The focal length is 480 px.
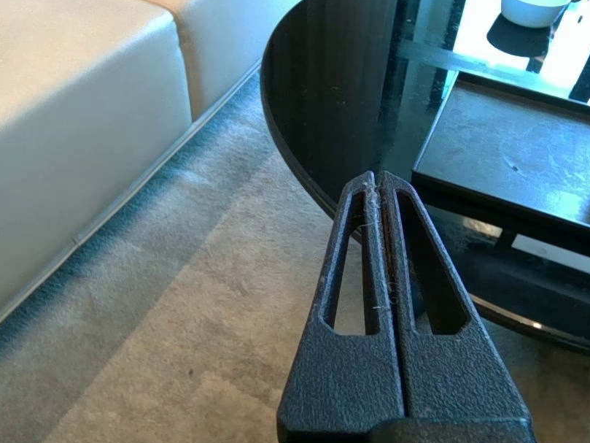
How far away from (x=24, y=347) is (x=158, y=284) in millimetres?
249

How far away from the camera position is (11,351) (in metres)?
0.895

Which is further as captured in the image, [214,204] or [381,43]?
[214,204]

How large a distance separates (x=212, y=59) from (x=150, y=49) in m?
0.221

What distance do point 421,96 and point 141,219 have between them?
71.5 cm

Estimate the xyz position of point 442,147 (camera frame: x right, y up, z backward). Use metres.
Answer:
(0.182, 0.090, -0.580)

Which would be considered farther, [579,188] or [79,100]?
[79,100]

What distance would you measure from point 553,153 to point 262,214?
681 mm

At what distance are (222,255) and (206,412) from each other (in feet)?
1.098

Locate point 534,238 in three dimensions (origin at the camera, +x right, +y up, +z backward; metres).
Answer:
(0.254, -0.019, -0.488)

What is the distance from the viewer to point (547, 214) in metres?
0.488

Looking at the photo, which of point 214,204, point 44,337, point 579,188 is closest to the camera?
point 579,188

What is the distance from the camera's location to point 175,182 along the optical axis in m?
1.202

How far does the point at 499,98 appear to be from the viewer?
0.652 metres

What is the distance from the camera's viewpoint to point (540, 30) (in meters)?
0.816

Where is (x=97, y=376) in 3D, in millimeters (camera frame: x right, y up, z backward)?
(-340, -269, -859)

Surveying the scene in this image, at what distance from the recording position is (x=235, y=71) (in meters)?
1.208

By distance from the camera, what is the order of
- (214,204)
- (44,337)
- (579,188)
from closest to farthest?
(579,188)
(44,337)
(214,204)

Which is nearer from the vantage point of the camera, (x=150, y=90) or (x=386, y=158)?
(x=386, y=158)

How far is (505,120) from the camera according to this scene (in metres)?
0.618

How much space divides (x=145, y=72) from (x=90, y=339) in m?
0.497

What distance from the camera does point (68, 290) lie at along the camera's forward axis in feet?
3.222

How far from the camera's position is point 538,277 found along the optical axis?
1.484ft
